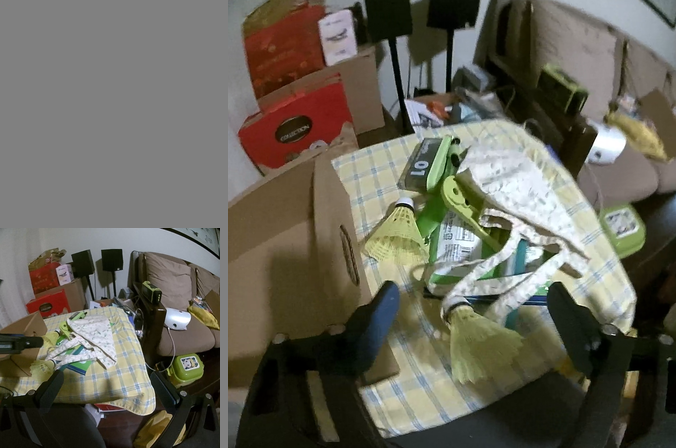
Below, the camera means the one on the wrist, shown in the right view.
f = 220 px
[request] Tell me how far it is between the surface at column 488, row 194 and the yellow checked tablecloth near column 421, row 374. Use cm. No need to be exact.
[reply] 21
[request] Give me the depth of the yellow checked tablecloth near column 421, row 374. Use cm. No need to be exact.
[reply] 18
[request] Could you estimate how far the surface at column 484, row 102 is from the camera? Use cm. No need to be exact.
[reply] 69
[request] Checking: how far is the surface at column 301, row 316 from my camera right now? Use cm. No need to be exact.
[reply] 21
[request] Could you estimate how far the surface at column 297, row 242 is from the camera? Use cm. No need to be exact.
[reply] 26
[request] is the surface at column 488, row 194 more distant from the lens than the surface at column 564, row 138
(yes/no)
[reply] No.
